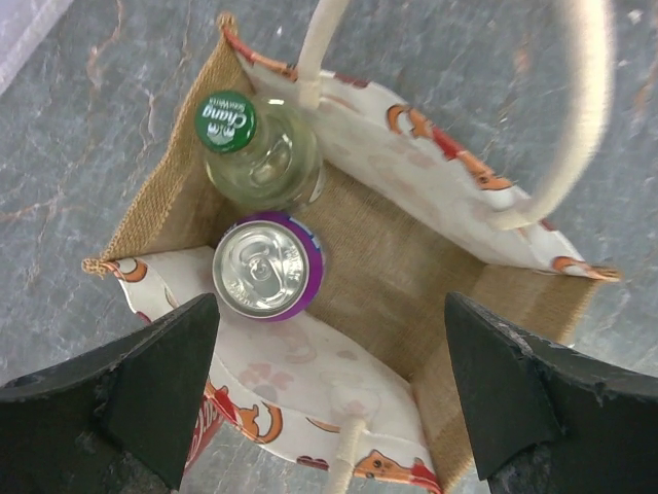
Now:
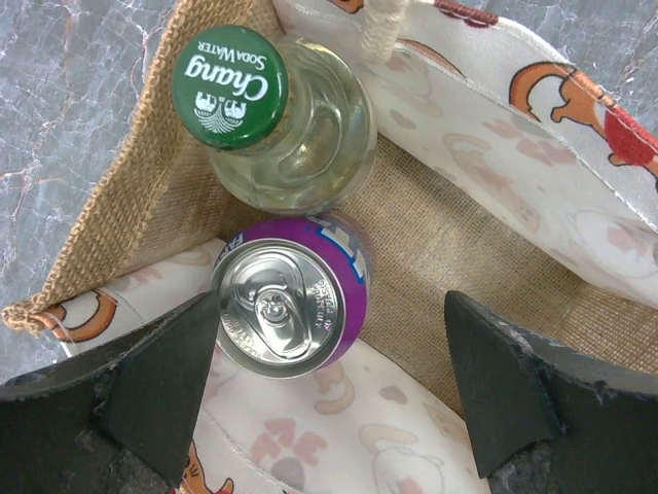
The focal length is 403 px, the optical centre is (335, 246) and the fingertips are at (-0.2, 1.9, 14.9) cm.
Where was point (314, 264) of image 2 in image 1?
[287, 238]
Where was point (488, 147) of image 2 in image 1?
[394, 162]
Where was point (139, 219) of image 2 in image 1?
[163, 209]
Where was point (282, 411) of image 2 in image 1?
[261, 357]
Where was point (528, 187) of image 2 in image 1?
[425, 189]
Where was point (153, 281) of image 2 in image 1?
[167, 260]
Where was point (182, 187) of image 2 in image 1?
[188, 193]
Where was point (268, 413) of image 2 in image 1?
[252, 357]
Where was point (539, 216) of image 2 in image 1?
[437, 211]
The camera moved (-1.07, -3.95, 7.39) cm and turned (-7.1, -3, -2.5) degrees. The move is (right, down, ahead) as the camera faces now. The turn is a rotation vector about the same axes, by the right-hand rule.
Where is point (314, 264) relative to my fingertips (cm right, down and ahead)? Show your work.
Same point in image 1: (287, 238)
Lens distortion: small
Without the rotation = (287, 238) rotated by (7.1, 3, 2.5) degrees = (309, 186)
Disparity in y = 186 - 264 = -78 px
Pixels from centre = 186 - 246 = -60 px
Depth = (focal length · move down - pixels from centre · move ahead) / disparity = (403 · (-3.95) - (-60) · 7.39) / (-78) = (-1591.85 - (-443.4)) / (-78) = -1148.45 / (-78) = 14.7 cm
Right of the camera = (x - centre x) · depth / focal length = (314 - 335) · 14.7 / 403 = -0.8 cm
Down from the camera = (y - centre y) · depth / focal length = (264 - 246) · 14.7 / 403 = 0.7 cm
Offset = (right, down, depth) - fingertips = (-0.8, 0.7, 14.7) - (-0.2, 1.9, 14.9) = (-0.6, -1.2, -0.2) cm
Would closing now pinch that exact spot? maybe
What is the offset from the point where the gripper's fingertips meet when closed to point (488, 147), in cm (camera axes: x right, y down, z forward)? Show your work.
Same point in image 1: (394, 162)
Lens distortion: small
Without the rotation = (394, 162) rotated by (7.1, 3, 2.5) degrees = (423, 110)
Disparity in x = 423 - 488 = -65 px
Pixels from centre = 423 - 335 = 88 px
Depth = (focal length · move right - pixels from centre · move ahead) / disparity = (403 · (-1.07) - 88 · 7.39) / (-65) = (-431.21 - 650.32) / (-65) = -1081.53 / (-65) = 16.6 cm
Right of the camera = (x - centre x) · depth / focal length = (488 - 335) · 16.6 / 403 = 6.3 cm
Down from the camera = (y - centre y) · depth / focal length = (147 - 246) · 16.6 / 403 = -4.1 cm
Offset = (right, down, depth) - fingertips = (6.3, -4.1, 16.6) - (-0.2, 1.9, 14.9) = (6.5, -6.0, 1.7) cm
Would closing now pinch that exact spot? no
